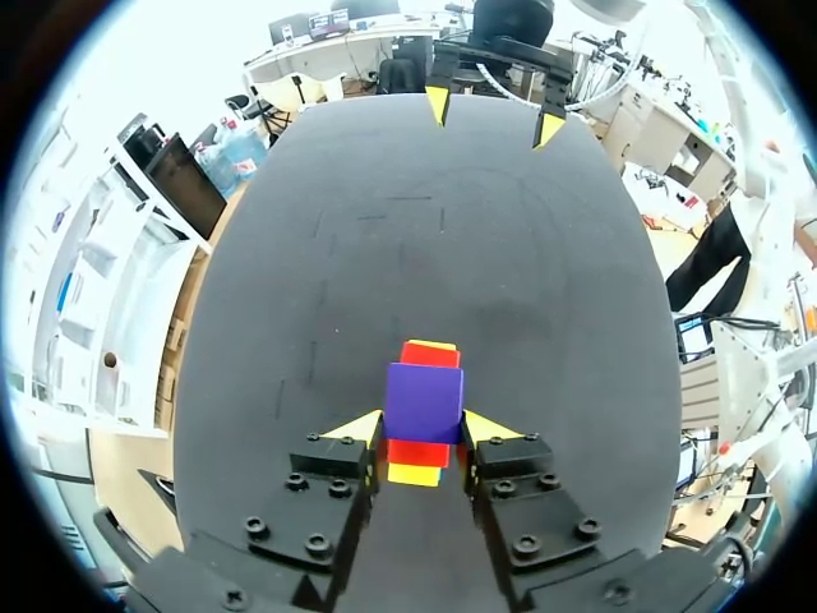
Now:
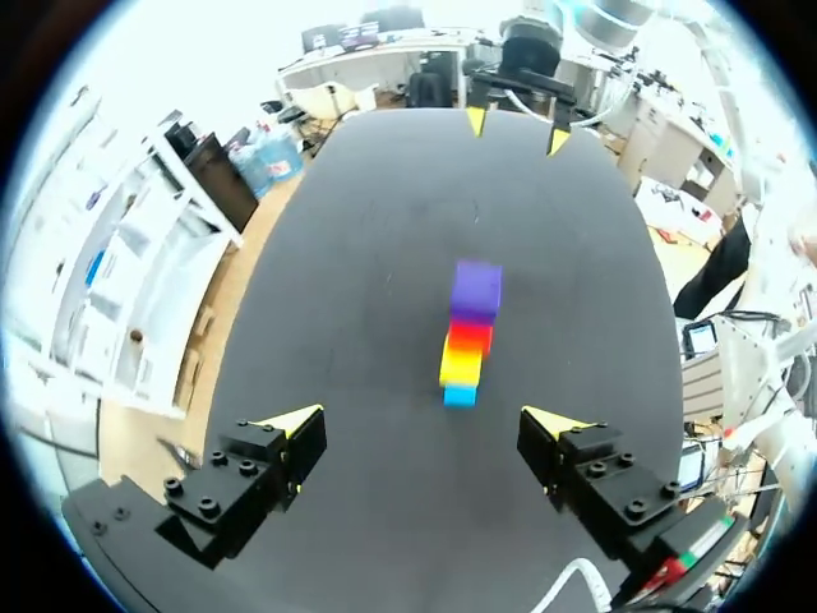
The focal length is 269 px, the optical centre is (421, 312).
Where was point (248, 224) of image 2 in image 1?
[215, 228]
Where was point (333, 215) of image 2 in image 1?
[276, 230]
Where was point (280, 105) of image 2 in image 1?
[246, 100]
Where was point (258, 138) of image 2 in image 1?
[224, 136]
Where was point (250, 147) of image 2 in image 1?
[216, 146]
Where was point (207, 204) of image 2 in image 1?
[171, 213]
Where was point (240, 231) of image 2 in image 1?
[206, 237]
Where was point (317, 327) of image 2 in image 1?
[260, 375]
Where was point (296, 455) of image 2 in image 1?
on the gripper
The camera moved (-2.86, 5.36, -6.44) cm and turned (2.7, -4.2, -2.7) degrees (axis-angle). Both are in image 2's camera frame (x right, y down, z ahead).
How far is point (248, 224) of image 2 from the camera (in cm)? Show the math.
Same point in image 1: (215, 228)
Lens distortion: too large to triangulate
Depth ≈ 153.0 cm
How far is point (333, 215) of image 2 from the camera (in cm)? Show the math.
Same point in image 1: (276, 230)
Lens distortion: too large to triangulate
Depth ≈ 40.9 cm
